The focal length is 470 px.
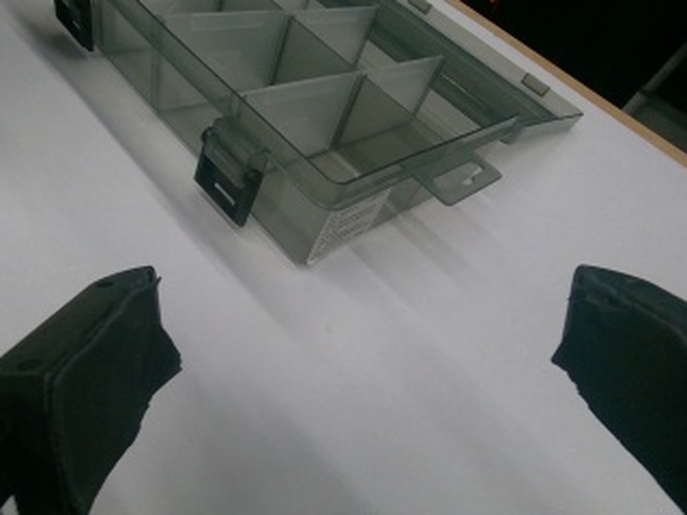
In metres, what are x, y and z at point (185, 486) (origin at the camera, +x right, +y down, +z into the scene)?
(-0.039, 0.056, 0.112)

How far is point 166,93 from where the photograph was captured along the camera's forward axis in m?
0.181

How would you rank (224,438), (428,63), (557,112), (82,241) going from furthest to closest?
(557,112)
(428,63)
(82,241)
(224,438)

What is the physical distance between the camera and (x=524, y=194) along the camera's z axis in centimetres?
25.8

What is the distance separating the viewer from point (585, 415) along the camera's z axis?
0.564 ft

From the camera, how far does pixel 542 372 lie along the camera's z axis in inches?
7.01

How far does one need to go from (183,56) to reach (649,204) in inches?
11.38

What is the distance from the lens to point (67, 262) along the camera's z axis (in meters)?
0.138

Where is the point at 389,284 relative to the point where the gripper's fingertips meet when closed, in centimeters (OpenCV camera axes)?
(1.5, 0.2, 6.7)

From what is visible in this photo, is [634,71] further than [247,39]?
Yes

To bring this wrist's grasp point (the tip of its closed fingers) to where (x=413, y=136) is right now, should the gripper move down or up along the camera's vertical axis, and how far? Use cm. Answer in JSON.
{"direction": "up", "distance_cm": 5.7}

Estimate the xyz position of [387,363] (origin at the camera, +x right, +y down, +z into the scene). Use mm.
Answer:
(14, 35, 156)

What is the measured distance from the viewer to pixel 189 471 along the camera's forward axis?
11.4cm

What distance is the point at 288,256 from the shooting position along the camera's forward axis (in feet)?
0.558

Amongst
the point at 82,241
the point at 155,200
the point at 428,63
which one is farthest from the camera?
the point at 428,63

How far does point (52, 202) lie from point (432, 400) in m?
0.142

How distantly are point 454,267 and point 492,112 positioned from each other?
0.083m

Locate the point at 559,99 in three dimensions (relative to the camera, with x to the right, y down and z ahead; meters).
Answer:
(0.154, -0.113, 0.341)

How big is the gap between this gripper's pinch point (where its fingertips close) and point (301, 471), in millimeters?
52

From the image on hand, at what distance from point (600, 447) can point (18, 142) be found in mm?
232

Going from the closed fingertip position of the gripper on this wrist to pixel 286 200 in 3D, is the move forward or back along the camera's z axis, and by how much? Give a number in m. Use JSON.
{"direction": "forward", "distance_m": 0.041}

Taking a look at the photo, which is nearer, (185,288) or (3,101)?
(185,288)

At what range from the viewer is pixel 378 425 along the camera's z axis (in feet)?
0.460

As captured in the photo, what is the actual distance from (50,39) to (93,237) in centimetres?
12.1

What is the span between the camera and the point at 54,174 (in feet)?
0.515

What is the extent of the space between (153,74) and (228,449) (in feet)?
0.477

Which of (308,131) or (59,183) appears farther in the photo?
(308,131)
